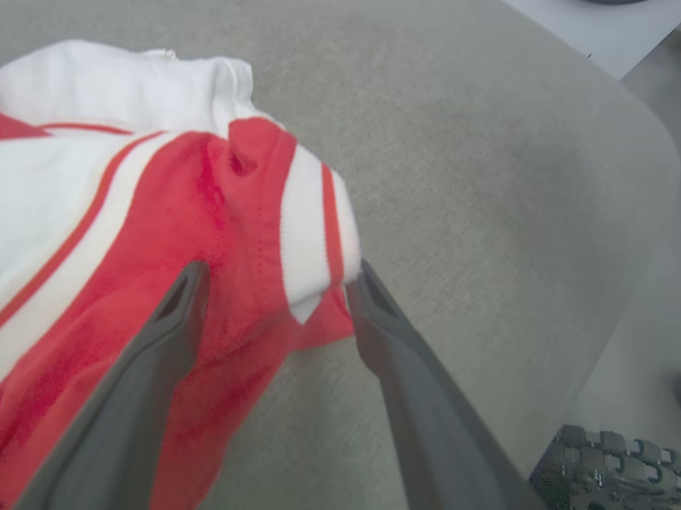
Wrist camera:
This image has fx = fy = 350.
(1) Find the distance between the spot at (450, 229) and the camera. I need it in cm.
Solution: 21.7 centimeters
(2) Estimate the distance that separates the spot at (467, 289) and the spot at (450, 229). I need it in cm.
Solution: 3.7 centimeters
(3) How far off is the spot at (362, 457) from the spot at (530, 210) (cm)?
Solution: 19.3 centimeters
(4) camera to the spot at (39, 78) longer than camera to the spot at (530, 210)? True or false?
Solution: False
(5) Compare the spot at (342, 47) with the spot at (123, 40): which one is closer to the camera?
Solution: The spot at (123, 40)
